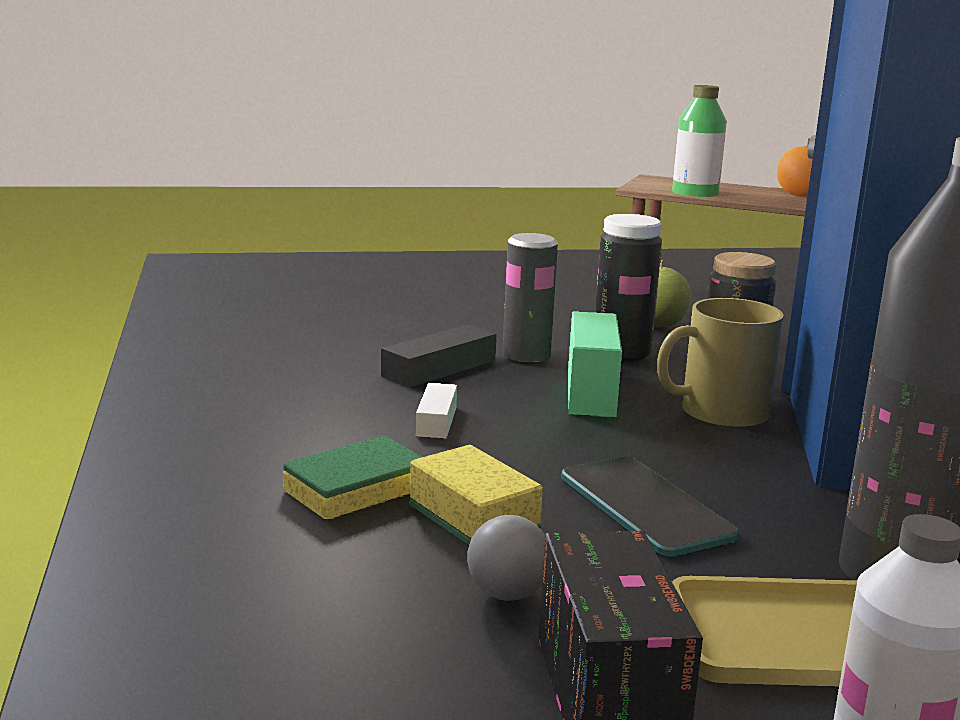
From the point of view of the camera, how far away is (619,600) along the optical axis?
2.033ft

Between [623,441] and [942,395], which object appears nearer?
[942,395]

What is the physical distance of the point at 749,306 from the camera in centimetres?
111.0

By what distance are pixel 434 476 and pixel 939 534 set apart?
1.250 ft

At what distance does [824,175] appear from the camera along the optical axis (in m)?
1.054

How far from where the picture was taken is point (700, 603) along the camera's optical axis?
76.2 centimetres

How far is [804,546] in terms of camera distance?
2.789ft

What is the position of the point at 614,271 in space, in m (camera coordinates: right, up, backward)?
(0.143, 0.094, -1.200)

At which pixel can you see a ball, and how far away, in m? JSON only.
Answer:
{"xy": [507, 557], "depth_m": 0.731}

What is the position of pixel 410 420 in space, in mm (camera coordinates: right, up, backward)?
(-65, -57, -1052)

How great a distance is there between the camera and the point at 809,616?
0.752 metres

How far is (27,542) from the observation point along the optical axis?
2.049 m

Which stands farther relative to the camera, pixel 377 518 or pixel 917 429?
pixel 377 518

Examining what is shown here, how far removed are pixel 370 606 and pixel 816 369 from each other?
475 mm

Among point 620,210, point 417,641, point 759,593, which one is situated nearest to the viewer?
point 417,641

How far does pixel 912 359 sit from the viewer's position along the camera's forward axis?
2.411 feet

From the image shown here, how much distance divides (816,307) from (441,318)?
0.481 m
